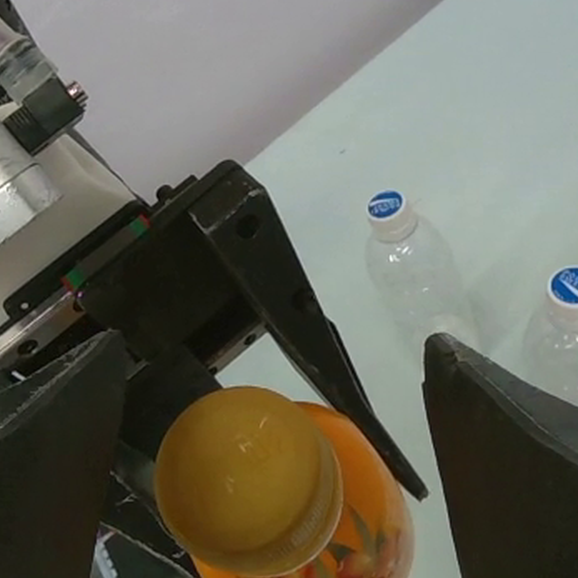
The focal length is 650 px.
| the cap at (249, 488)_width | 0.041 m |
